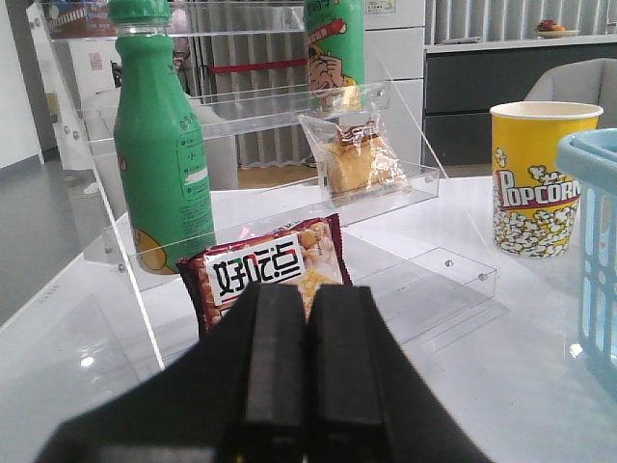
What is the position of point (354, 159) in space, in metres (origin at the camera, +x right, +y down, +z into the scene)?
(0.045, -0.051, 0.476)

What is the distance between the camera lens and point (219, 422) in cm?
6.6

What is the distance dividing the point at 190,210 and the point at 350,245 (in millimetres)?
332

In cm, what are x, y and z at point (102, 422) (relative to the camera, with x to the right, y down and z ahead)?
(-2.7, 2.8, 6.3)

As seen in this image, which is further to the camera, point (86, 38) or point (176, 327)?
point (176, 327)

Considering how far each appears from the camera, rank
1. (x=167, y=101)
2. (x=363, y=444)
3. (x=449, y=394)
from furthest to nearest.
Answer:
(x=449, y=394) > (x=167, y=101) > (x=363, y=444)

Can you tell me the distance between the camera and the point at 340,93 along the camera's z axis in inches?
20.01

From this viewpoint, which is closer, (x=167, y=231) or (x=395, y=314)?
(x=167, y=231)

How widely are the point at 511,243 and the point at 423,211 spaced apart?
0.190 m

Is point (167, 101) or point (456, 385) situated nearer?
point (167, 101)

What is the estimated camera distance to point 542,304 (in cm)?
49.2

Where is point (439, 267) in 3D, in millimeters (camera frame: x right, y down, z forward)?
(159, 71, 582)

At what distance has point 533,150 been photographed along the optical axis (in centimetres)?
53.7

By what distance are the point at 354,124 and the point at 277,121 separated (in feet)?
0.284

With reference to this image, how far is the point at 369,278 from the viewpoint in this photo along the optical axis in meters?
0.566

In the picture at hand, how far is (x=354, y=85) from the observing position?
0.523 meters

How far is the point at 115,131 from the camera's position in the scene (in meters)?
0.358

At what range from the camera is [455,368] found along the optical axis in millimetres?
405

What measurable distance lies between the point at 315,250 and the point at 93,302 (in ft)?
1.023

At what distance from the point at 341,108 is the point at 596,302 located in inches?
11.64

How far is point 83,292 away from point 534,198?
54.9cm

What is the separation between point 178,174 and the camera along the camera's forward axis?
1.170ft

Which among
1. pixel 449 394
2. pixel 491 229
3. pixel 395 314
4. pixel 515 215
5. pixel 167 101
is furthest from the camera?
pixel 491 229
